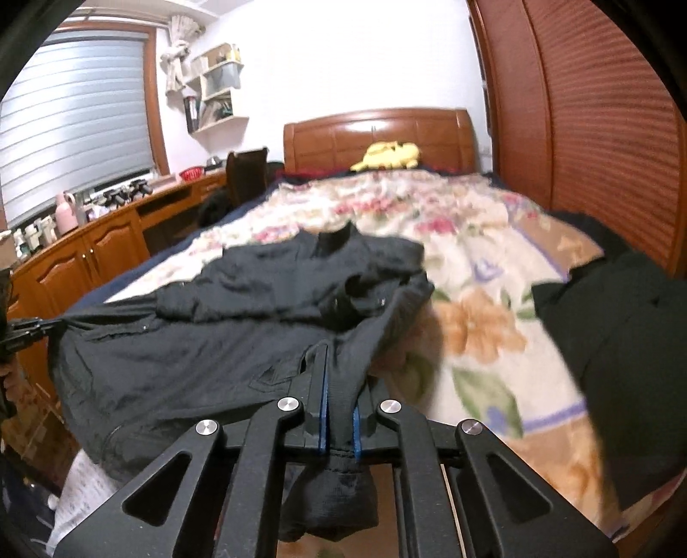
[request] Which is the more distant of the surface at <306, 307> and the surface at <317, 194>? Format: JSON
[reply] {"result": "surface at <317, 194>"}
[request] Is the surface at <481, 222> less than 1 m out from the lens? Format: JSON
[reply] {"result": true}
[request] Determine whether the surface at <468, 178> is positioned at a distance of less than 2 m from the camera. Format: JSON
[reply] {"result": true}
[request] What's the depth to the surface at <496, 108> (meters)? Format: JSON
[reply] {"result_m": 1.12}
[request] What distance separates the surface at <129, 185> from the camera (meters)? Format: JSON
[reply] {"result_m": 1.30}
[request] Estimate the real-world distance between the surface at <306, 307> and the surface at <496, 108>. Give it in meters. Format: JSON
[reply] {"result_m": 1.68}
